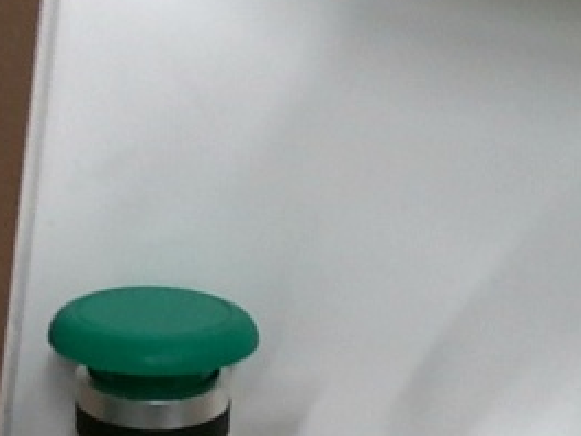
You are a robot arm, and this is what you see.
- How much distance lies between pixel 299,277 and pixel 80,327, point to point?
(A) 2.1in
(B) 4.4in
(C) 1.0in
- (A)
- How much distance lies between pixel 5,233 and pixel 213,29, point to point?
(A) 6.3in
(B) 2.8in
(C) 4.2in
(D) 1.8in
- (C)
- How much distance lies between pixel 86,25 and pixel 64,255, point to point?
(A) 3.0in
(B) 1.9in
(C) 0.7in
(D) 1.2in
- (B)
